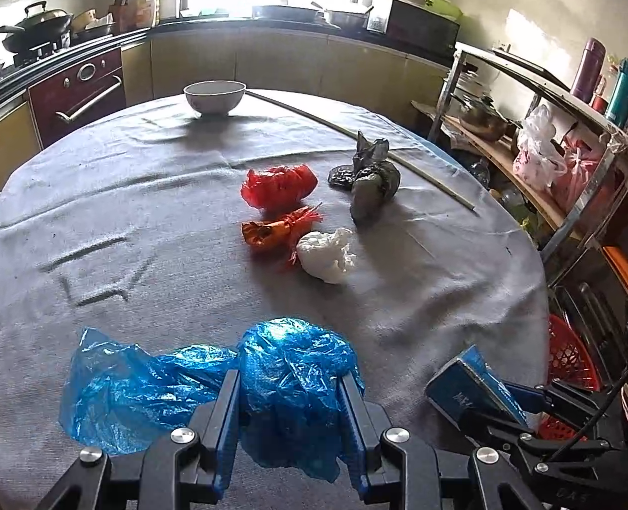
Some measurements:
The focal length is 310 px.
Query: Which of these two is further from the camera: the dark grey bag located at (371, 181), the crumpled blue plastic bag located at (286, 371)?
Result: The dark grey bag.
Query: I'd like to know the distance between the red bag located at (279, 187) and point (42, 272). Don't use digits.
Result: Twenty-six centimetres.
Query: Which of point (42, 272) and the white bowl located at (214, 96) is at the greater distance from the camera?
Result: The white bowl located at (214, 96).
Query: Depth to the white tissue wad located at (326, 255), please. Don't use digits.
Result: Twenty-five centimetres.
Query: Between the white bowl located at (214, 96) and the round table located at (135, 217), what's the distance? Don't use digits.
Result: Twenty-nine centimetres.
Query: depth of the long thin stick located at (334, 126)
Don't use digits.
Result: Fifty-four centimetres.
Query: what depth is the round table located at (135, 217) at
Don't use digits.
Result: Twenty-nine centimetres.
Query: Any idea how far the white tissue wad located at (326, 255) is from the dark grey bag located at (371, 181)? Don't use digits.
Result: Eleven centimetres.
